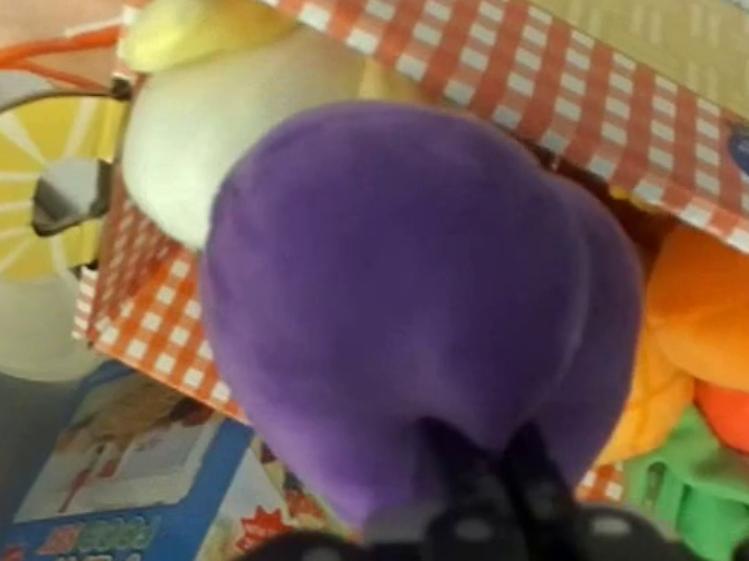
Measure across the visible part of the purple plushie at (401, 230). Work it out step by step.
True size ≈ 5.6 cm
Opposite edges: (360, 101), (470, 447)
Apparent size = √((470 - 360)² + (447 - 101)²) = 363 px
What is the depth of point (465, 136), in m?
0.165
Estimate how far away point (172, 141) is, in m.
0.220
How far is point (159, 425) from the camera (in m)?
0.473
